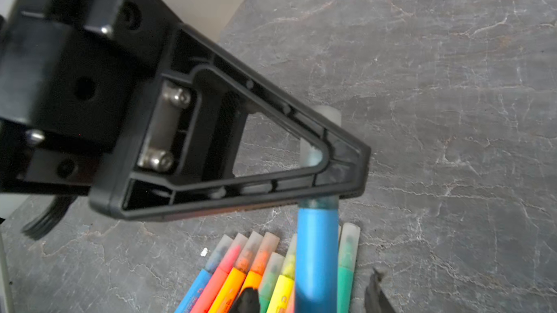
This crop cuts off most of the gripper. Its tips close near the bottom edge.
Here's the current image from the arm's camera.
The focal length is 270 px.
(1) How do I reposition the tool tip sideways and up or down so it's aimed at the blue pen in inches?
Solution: 0.1 inches to the right, 0.5 inches up
